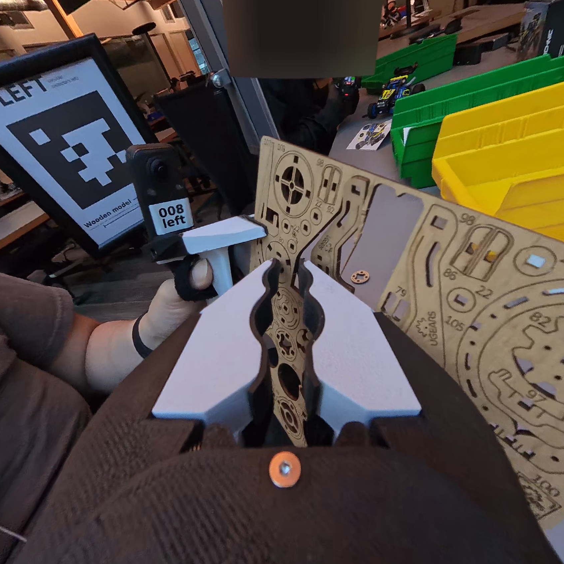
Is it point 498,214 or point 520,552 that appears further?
point 498,214

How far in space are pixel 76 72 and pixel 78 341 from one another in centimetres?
44.4

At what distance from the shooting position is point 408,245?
3.77 inches

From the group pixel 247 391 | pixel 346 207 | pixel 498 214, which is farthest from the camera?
pixel 498 214

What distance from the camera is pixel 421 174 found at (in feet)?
1.409

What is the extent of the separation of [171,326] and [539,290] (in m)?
0.256

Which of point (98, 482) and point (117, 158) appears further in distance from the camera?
point (117, 158)

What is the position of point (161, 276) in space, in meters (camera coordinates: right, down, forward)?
(-0.912, -0.049, 2.084)

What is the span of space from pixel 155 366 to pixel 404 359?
7.1 cm

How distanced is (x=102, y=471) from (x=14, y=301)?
37.7 centimetres

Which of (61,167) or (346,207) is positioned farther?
(61,167)

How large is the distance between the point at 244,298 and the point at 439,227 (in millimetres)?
72

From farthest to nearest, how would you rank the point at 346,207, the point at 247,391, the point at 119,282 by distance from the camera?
the point at 119,282 → the point at 346,207 → the point at 247,391

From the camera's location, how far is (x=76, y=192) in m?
0.514

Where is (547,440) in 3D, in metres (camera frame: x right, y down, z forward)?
(0.078, 0.046, 0.076)

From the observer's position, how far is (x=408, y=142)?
1.301 feet

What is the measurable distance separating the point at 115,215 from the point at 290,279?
1.833ft

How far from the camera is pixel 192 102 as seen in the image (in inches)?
37.66

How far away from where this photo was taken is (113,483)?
0.173 ft

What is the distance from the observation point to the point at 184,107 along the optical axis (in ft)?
3.077

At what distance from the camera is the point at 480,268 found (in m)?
0.079

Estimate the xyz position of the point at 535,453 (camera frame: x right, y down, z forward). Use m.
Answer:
(0.077, 0.052, 0.078)

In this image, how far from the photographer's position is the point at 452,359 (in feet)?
0.296
